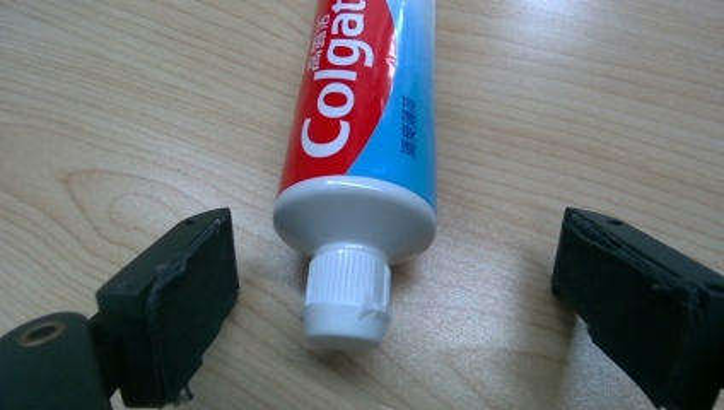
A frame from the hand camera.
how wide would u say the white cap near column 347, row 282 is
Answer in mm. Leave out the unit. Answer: 16
